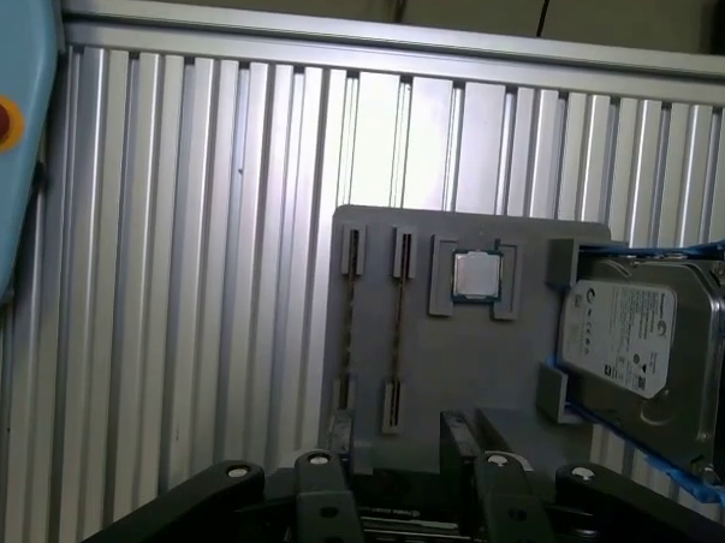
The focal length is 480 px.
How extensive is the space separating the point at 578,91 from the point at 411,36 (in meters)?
0.13

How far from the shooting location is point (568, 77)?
1.151 ft

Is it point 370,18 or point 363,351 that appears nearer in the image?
point 363,351

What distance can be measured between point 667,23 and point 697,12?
0.03 metres

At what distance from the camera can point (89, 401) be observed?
35.2cm

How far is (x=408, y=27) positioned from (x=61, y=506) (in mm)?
439

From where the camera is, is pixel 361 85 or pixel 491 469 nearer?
pixel 491 469

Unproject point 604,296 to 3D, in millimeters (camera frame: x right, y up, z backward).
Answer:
(148, -15, -290)

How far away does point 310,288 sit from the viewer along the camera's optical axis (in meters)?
0.35

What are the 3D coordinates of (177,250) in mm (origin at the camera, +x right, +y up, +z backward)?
(-135, 15, -347)

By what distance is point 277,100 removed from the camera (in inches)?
13.64

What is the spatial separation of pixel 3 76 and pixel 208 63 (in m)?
0.13

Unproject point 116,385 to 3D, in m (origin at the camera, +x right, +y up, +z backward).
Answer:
(-0.184, -0.085, -0.351)

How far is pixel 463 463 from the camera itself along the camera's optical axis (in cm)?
11.4

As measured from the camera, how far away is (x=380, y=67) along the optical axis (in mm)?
346

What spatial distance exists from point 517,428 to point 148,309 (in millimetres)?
276

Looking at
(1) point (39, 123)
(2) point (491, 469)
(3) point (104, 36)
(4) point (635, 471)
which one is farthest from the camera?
(4) point (635, 471)

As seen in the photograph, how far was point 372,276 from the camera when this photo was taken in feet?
1.13

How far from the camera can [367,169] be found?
34.9 cm

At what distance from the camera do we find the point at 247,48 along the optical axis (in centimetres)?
34.4

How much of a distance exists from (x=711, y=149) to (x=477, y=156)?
180mm

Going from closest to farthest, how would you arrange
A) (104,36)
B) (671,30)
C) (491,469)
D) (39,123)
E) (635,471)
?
(491,469) → (39,123) → (104,36) → (635,471) → (671,30)

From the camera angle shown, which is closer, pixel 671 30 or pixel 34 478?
pixel 34 478
